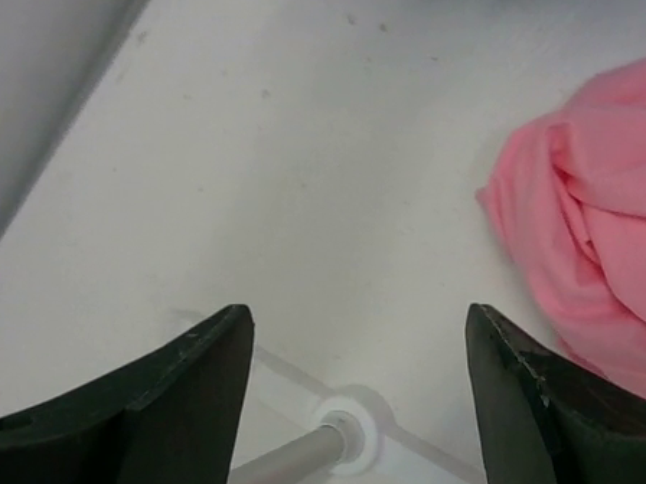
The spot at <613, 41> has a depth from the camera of 32.2 cm.
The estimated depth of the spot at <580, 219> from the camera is 28.8 cm.
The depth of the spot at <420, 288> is 38.4 cm.
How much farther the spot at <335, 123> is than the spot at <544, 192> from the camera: 13.4 cm.
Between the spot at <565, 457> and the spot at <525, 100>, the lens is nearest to the spot at <565, 457>.
